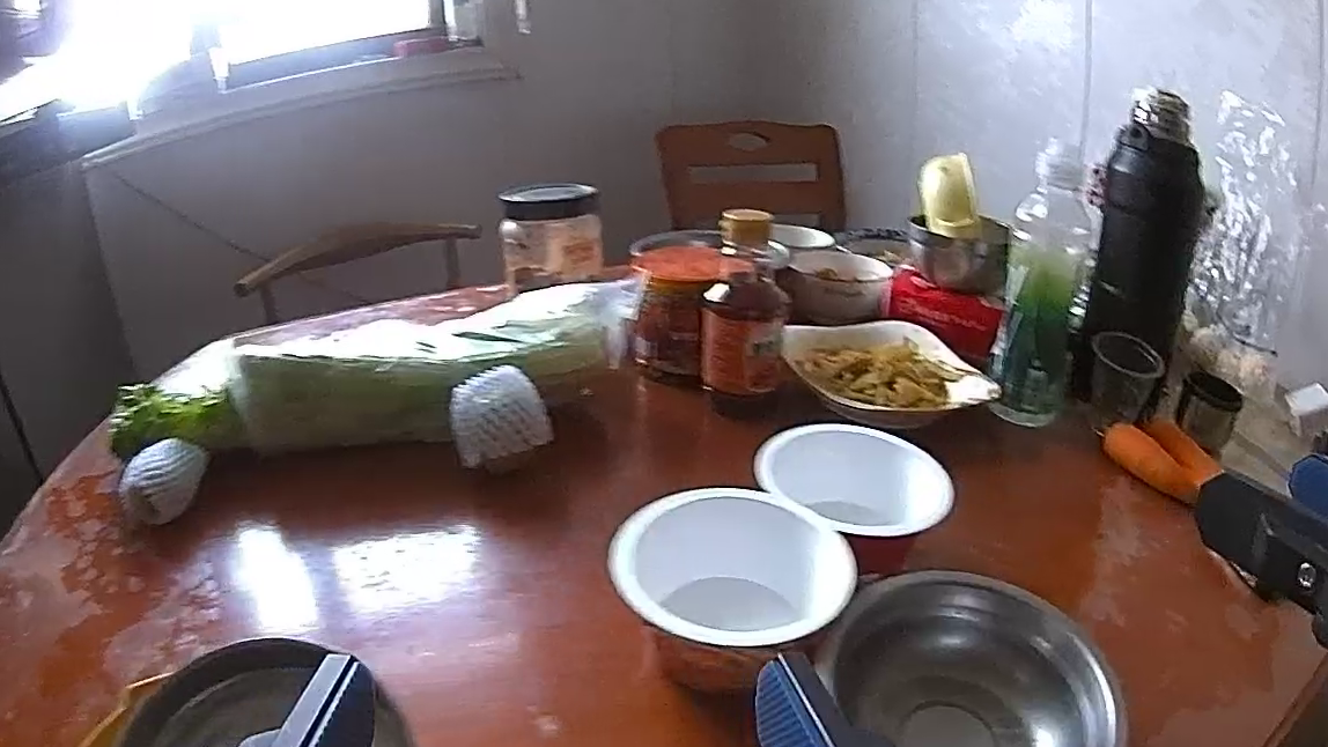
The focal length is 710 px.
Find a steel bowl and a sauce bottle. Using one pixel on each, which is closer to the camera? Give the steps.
Steel bowl: at (986, 686), depth ≈ 28.9 cm
Sauce bottle: at (742, 310), depth ≈ 48.5 cm
Depths: 28.9 < 48.5
Closer: steel bowl
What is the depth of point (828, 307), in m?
0.645
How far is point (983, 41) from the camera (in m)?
0.865
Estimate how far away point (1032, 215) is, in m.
0.420
